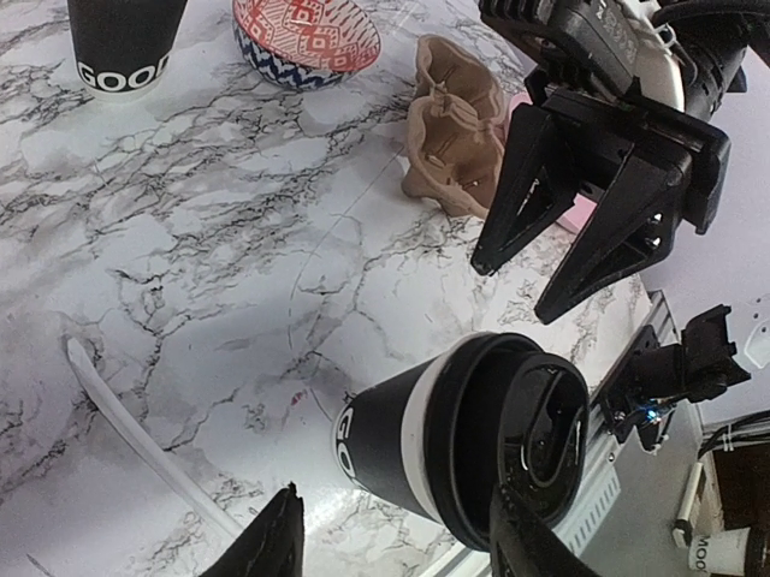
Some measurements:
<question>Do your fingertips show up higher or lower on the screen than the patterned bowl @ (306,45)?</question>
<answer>lower</answer>
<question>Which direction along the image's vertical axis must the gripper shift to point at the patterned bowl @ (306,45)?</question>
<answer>up</answer>
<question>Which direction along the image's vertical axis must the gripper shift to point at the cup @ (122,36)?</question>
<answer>up</answer>
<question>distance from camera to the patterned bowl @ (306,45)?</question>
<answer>29.3 centimetres</answer>
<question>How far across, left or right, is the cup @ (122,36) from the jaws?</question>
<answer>15.0 centimetres left</answer>
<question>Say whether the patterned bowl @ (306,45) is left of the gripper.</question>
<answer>yes</answer>
